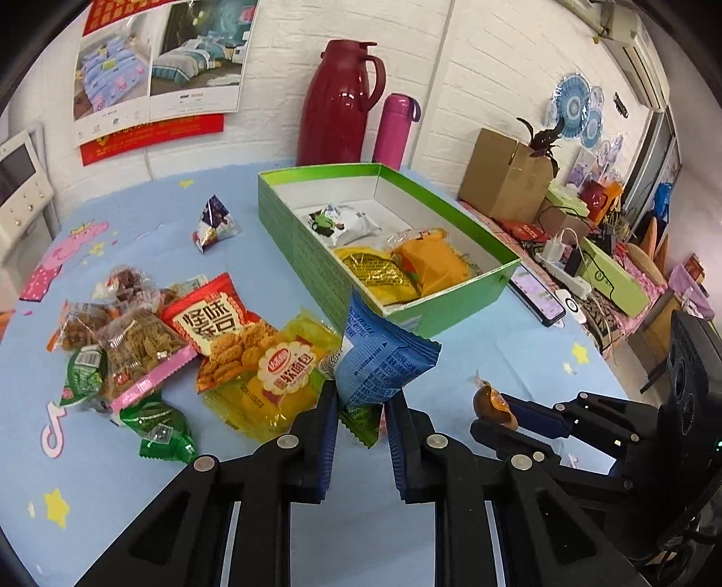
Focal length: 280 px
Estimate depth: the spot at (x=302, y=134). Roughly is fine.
18 in, roughly.
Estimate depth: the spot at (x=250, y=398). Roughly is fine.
6 in, roughly.
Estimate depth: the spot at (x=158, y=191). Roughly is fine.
16 in, roughly.
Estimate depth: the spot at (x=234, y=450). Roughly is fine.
6 in, roughly.
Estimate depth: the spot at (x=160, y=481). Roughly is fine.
5 in, roughly.
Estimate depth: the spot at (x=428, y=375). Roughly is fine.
9 in, roughly.
